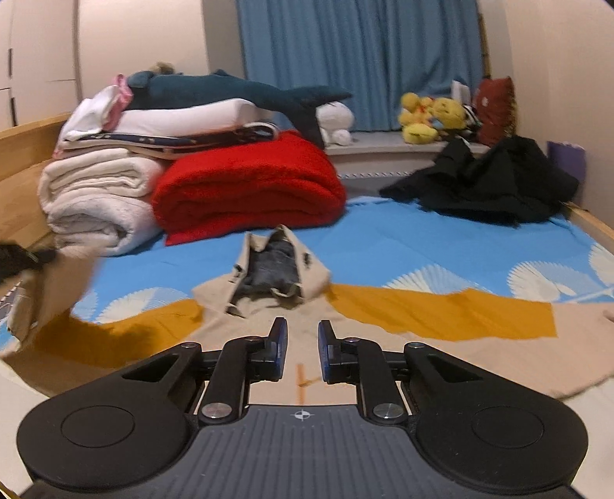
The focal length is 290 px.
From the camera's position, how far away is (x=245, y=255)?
0.626 m

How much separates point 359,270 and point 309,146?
47.6 cm

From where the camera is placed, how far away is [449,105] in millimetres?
1160

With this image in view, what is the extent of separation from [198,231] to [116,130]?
0.511m

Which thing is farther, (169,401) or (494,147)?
(494,147)

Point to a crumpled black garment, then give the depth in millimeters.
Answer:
[492,184], 769 millimeters

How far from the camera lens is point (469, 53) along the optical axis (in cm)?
142.9

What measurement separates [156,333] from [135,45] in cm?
142.6

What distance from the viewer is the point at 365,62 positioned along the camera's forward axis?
159.4cm

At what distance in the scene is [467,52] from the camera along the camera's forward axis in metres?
1.429

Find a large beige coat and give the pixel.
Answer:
(442, 354)

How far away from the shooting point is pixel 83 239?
857 mm

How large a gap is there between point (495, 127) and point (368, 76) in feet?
2.998

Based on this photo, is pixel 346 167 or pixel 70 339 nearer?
pixel 70 339

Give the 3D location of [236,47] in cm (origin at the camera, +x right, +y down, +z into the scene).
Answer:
(-43.7, -126.5, 147.0)

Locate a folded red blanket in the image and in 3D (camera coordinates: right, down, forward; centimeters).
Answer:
(247, 184), at (-16.0, -17.7, 76.8)

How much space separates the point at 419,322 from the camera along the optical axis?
1.440ft

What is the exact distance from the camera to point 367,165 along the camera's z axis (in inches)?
49.73

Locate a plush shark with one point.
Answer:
(227, 89)

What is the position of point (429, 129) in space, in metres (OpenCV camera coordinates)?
(0.568, -0.559, 1.189)

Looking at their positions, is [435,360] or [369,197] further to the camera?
[369,197]
